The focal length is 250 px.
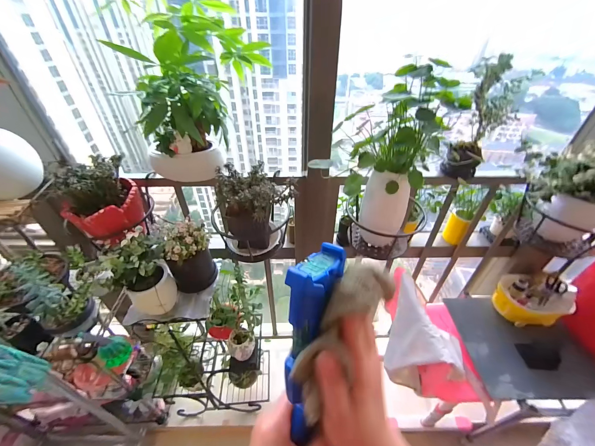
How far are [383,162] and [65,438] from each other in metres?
1.723

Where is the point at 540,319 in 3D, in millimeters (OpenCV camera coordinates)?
(988, 393, 1025)

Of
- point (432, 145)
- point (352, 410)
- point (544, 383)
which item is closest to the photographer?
point (352, 410)

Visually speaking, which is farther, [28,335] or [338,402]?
[28,335]

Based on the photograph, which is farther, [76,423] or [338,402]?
[76,423]

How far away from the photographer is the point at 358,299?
217 millimetres

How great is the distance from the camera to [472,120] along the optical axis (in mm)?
721

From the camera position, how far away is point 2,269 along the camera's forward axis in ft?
3.007

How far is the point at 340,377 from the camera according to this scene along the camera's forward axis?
21.1cm

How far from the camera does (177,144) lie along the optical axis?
658 millimetres

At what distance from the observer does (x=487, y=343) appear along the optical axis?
1502 mm

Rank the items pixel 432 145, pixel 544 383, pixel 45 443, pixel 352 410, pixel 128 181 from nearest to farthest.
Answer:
1. pixel 352 410
2. pixel 432 145
3. pixel 128 181
4. pixel 544 383
5. pixel 45 443

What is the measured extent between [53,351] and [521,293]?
2039 millimetres

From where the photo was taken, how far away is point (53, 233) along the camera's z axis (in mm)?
925

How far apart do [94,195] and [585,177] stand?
3.975ft

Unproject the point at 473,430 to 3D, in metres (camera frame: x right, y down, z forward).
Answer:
(0.774, 0.910, 1.106)

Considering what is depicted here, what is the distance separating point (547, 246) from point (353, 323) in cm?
87.4

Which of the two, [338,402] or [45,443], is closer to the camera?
[338,402]

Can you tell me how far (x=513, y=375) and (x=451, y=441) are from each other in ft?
2.071

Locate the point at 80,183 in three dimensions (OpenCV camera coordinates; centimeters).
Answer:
(-51.5, -9.4, 59.7)

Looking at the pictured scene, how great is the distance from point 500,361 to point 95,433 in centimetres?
217.0

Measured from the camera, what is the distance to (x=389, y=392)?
3.948 ft

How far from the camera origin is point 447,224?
1044mm
